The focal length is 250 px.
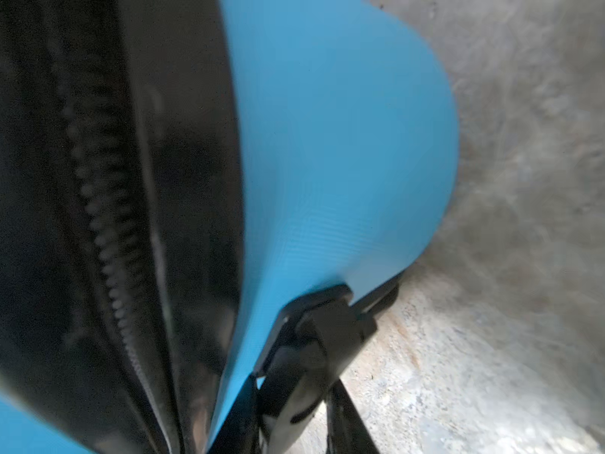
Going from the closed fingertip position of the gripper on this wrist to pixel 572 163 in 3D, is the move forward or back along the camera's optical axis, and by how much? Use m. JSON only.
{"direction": "back", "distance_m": 0.017}

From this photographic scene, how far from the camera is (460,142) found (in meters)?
0.10

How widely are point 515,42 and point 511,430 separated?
0.12 metres

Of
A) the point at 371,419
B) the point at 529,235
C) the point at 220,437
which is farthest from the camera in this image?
the point at 371,419

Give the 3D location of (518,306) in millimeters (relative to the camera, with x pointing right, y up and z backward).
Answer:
(69, -24, -85)

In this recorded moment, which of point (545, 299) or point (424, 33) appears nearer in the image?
point (545, 299)

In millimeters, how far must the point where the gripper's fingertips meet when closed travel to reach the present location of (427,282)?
72

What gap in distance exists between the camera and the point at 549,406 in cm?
7.9

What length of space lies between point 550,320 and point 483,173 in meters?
0.05

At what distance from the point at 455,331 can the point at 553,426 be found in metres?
0.03

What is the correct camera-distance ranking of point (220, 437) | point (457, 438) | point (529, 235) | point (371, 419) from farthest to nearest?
point (371, 419) → point (457, 438) → point (529, 235) → point (220, 437)

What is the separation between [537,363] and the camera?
81mm

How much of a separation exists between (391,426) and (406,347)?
48 millimetres

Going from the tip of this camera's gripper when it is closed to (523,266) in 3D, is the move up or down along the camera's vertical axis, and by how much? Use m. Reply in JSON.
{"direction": "up", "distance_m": 0.045}

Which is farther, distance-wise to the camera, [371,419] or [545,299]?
[371,419]

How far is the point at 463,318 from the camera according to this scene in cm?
9.9

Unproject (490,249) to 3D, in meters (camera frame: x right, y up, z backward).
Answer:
(0.063, -0.008, -0.090)

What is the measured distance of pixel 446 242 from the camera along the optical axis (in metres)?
0.10

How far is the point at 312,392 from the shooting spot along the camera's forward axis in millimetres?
71

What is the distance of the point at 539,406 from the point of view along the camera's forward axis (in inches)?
3.20

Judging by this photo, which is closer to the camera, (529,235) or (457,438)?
(529,235)

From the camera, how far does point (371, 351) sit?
5.60 inches

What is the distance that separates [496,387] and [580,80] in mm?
90

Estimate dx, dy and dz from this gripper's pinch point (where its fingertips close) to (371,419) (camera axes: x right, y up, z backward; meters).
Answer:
(0.048, -0.051, -0.057)

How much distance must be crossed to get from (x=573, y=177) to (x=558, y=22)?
0.124ft

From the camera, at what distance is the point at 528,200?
0.08 m

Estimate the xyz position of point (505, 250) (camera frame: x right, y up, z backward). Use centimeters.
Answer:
(6.5, -0.8, -8.7)
